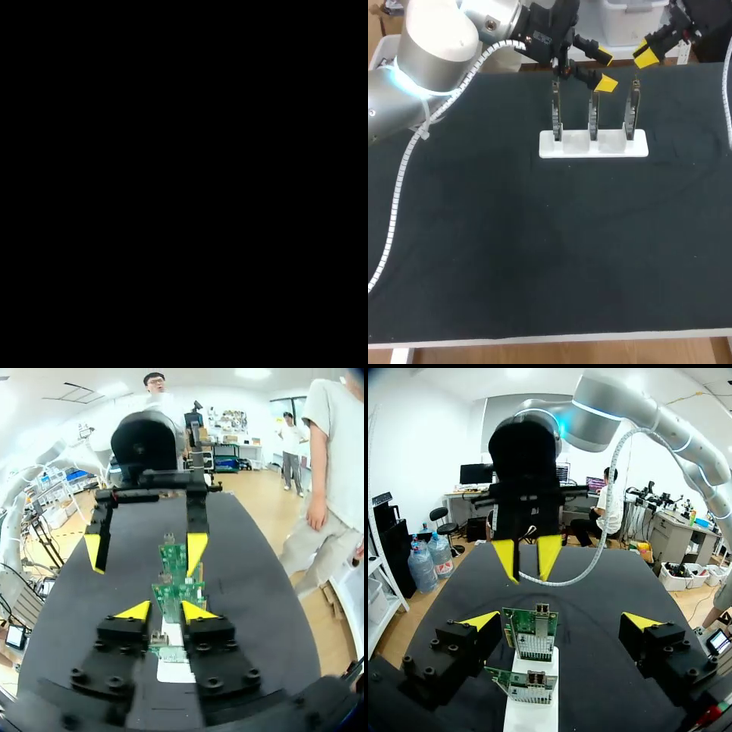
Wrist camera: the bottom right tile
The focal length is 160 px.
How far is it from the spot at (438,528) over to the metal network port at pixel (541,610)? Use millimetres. About 2225 mm apart.
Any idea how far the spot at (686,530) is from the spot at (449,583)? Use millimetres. 2155 mm
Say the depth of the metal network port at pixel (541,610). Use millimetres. The metal network port at pixel (541,610) sits about 180 mm away.
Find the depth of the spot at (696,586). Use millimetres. Looks like 1461 mm.
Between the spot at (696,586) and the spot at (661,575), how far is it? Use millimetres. Close to 632 mm.
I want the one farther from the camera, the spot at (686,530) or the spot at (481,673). The spot at (686,530), I'd say.
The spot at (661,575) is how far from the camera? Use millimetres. Maybe 1567 mm.
